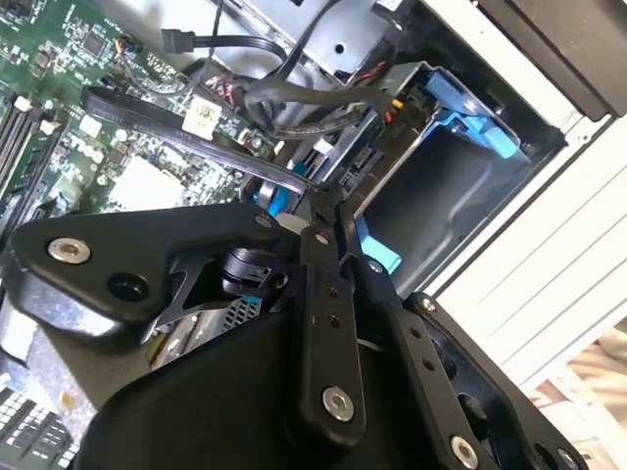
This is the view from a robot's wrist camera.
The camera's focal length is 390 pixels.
The surface at (432, 38) sits 161 mm from the camera.
Checking the surface at (374, 78) against the surface at (123, 199), the farther from the camera turns out to be the surface at (123, 199).
From the lens, the surface at (510, 181) is about 179 mm away.
From the viewpoint of this photo, the surface at (223, 38) is 254 mm away.
